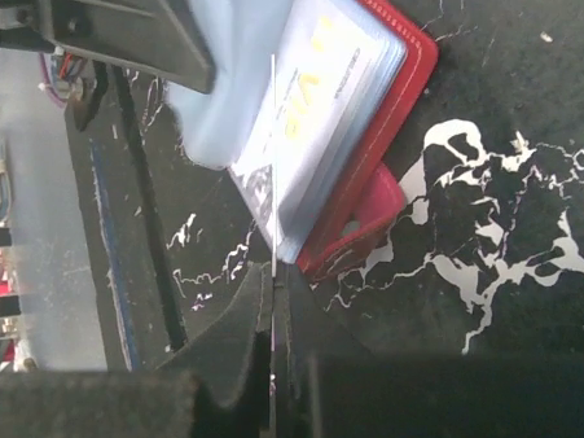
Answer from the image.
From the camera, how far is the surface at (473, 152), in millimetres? 155
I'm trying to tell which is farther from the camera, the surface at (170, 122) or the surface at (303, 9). surface at (170, 122)
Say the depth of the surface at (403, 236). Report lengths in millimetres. 177
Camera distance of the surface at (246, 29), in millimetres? 203
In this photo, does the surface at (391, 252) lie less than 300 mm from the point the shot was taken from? Yes
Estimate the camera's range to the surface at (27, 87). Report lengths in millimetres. 675
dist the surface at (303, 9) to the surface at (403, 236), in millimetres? 87
